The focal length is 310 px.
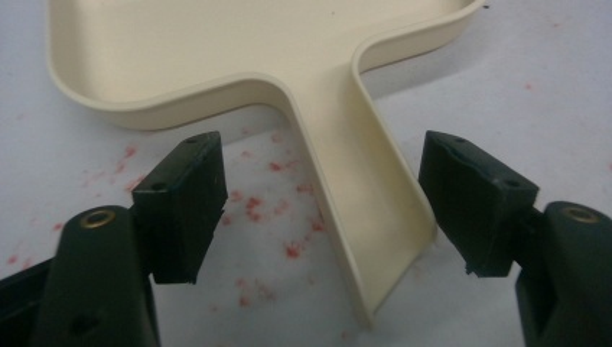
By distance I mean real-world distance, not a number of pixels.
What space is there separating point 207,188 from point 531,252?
7.8 cm

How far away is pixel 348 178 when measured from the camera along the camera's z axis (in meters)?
0.114

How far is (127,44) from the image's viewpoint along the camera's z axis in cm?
13.8

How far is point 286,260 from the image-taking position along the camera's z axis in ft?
0.342

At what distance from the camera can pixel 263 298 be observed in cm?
10.0

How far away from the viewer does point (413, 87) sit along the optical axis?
127 mm

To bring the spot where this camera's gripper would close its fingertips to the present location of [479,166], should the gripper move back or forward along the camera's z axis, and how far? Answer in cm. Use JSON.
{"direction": "back", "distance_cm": 3.1}

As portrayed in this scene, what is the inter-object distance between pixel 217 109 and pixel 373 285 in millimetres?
84

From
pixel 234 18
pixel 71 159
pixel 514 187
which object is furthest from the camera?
pixel 234 18

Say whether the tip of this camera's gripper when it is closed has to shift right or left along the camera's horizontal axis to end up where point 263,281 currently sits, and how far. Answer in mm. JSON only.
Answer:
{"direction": "left", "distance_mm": 19}

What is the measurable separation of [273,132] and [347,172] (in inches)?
1.27

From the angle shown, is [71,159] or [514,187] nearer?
[514,187]

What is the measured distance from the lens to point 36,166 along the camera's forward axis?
11.9cm

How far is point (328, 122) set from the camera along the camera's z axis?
0.401 ft

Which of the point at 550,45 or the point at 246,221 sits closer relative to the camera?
the point at 246,221

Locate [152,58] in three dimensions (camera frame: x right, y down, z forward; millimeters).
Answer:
(-67, -50, 135)

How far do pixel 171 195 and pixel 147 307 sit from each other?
2.3cm

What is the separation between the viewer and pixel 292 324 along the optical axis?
9.7cm

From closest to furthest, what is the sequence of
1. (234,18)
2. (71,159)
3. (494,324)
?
(494,324)
(71,159)
(234,18)

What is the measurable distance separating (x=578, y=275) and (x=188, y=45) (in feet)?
0.488

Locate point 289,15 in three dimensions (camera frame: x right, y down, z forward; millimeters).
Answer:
(-8, -72, 142)

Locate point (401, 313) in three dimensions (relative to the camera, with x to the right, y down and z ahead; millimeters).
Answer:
(30, 44, 98)

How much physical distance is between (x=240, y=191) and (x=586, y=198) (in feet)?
0.403

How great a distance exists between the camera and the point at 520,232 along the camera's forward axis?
71 mm

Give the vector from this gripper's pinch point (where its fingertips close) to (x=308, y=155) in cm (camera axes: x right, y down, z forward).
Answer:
(-0.4, -0.2, 0.7)

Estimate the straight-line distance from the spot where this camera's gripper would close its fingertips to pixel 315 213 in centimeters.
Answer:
1.9
